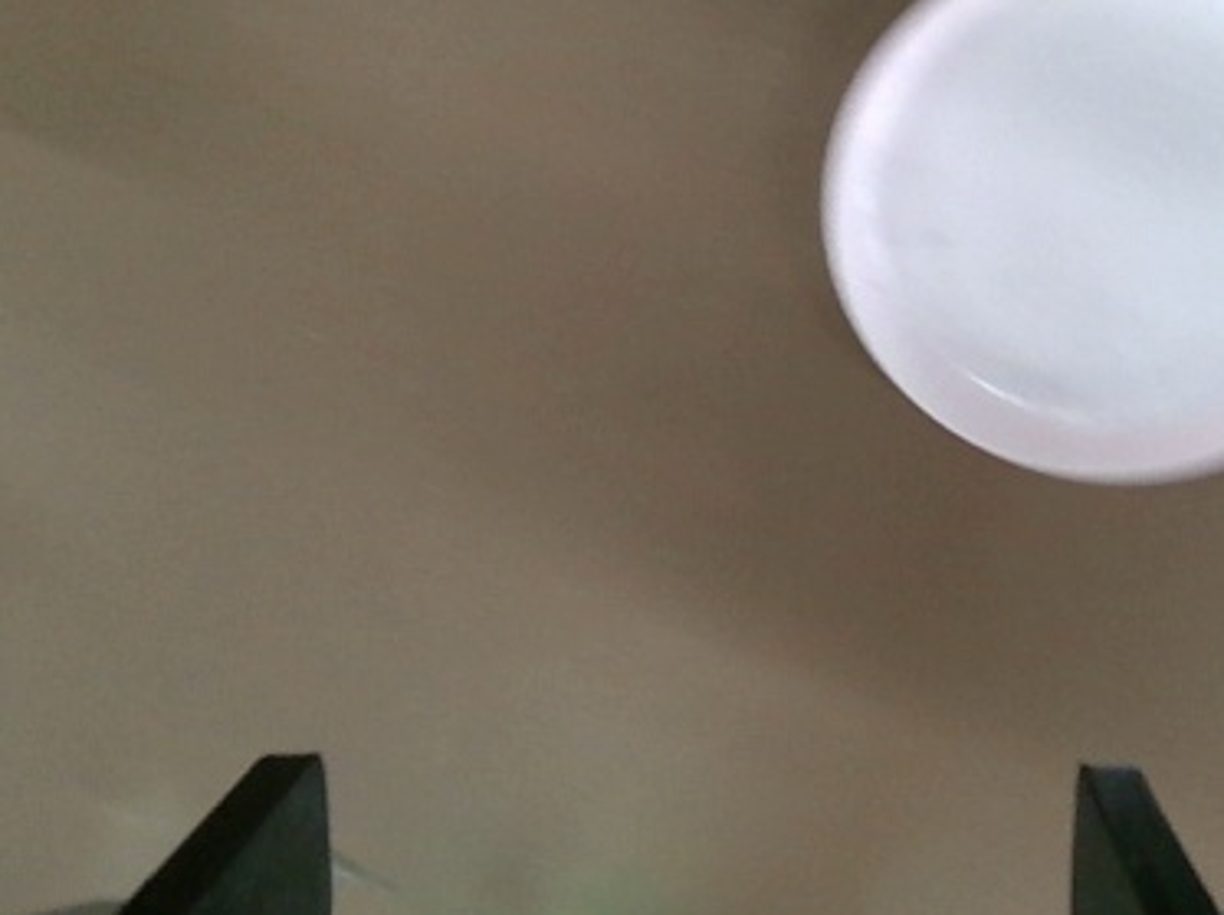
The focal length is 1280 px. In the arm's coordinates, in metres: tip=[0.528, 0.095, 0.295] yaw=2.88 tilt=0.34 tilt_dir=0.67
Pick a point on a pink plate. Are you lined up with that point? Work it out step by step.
Pink plate: at (1130, 201)
Where the gripper would land: (931, 184)
Offset right in the picture ≈ 0.065 m
Offset up in the picture ≈ -0.004 m
Picture right, in the arm's axes = (cos(yaw), sin(yaw)) = (cos(2.88), sin(2.88)) = (-0.966, 0.259)
Picture up, in the arm's axes = (-sin(yaw), cos(yaw)) = (-0.259, -0.966)
Move = offset right · picture right + offset up · picture up = 0.065 · (-0.966, 0.259) + (-0.004) · (-0.259, -0.966) = (-0.062, 0.021) m
Target = tip + move = (0.528, 0.095) + (-0.062, 0.021) = (0.466, 0.116) m
Distance to move = √((-0.062)² + 0.021²) = 0.065 m
Lined up (within 0.02 m)? 0.065 ≥ 0.02, so no
